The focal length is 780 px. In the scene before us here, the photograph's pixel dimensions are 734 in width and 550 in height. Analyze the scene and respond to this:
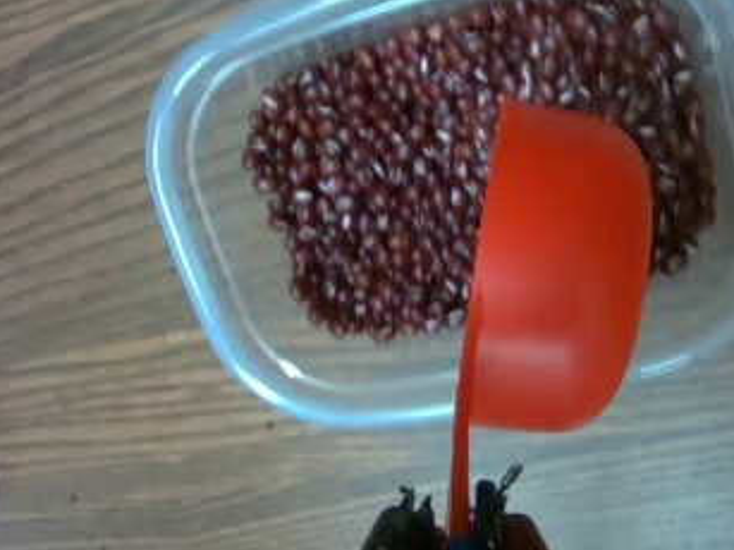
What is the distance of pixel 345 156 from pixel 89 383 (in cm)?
16.6

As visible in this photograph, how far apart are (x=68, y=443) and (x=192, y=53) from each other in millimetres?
215

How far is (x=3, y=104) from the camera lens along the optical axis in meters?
0.310

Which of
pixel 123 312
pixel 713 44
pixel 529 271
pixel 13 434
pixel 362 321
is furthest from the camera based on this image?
pixel 13 434

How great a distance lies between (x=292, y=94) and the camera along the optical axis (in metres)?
0.238

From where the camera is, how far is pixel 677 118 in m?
0.205

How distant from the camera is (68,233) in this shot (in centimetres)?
31.9

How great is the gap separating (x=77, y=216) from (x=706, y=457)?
0.833ft

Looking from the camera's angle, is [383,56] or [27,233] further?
[27,233]

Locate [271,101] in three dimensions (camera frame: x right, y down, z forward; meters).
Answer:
(-0.027, -0.052, 0.237)

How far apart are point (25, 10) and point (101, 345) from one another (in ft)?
0.423

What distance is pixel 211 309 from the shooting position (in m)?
0.225

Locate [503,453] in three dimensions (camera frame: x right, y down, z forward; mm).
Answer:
(53, 68, 293)

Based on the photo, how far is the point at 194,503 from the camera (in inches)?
13.53

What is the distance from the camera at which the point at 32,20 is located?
29.5 centimetres

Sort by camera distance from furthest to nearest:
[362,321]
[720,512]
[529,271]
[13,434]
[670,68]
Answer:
1. [13,434]
2. [720,512]
3. [362,321]
4. [670,68]
5. [529,271]

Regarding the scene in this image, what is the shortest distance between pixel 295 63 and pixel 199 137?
36 mm

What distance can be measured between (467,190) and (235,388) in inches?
5.37

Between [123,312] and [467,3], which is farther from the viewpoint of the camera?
[123,312]

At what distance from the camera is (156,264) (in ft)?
1.024

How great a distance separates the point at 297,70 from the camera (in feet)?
0.770

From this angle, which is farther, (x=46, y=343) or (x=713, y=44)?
(x=46, y=343)

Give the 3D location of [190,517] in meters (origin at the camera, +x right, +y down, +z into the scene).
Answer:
(-0.074, 0.104, 0.347)
